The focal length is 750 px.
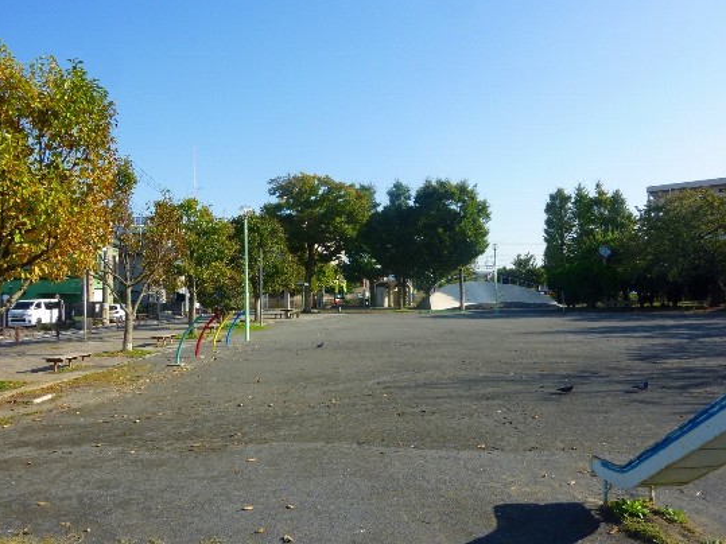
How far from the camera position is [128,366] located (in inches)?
821

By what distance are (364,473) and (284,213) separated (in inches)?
2685

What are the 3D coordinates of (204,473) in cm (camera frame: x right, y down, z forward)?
(-168, 213, 788)

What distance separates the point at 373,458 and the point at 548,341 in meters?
19.3

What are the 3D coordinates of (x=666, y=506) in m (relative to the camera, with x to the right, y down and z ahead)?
(2.51, 1.95, 6.22)

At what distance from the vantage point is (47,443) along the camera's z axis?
9826mm

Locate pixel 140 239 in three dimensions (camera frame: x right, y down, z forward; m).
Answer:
(-7.79, -1.16, 26.05)

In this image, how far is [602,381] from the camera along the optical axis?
14.6 m

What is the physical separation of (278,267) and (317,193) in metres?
25.2

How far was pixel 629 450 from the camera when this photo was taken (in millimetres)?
8481

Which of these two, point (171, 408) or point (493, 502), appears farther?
point (171, 408)

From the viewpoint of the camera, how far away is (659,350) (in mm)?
21217

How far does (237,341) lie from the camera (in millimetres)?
31901

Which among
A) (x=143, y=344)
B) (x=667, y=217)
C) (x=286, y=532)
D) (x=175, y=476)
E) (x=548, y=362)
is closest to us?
(x=286, y=532)

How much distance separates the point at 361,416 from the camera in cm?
1113

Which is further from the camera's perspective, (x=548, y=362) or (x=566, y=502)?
(x=548, y=362)

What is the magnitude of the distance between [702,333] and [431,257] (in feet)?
152

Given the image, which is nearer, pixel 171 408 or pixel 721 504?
pixel 721 504

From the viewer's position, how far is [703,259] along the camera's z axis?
165 ft

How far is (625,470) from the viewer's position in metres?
5.82

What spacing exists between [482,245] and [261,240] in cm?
3088

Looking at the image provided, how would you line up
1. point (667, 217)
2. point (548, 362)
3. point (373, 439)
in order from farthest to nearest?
point (667, 217) > point (548, 362) > point (373, 439)

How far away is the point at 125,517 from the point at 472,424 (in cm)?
524
